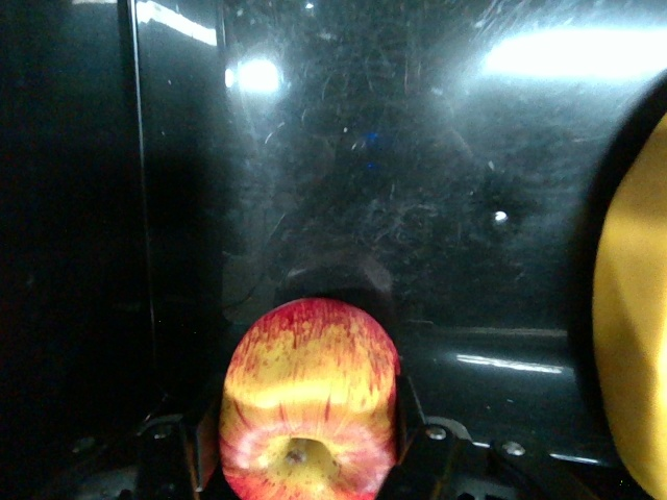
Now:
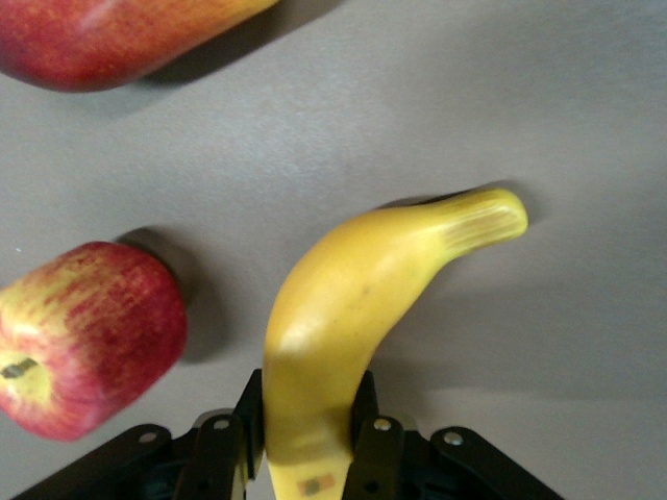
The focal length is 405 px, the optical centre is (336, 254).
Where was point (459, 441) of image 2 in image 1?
on the gripper
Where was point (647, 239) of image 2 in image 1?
out of view
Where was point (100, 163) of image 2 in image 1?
out of view
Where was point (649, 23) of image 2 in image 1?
out of view
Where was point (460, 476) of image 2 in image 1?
on the gripper
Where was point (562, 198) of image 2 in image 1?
out of view
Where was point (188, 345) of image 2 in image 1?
out of view
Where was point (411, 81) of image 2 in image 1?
out of view
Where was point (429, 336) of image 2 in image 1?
out of view
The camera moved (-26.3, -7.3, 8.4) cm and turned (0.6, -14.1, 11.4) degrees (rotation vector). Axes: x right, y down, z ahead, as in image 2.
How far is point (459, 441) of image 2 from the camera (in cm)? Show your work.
Match in image 1: it moves with the camera, so can't triangulate
Estimated depth ≈ 10.8 cm
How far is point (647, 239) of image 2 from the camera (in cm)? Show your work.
Match in image 1: out of view, so can't triangulate
Estimated depth ≈ 12.5 cm
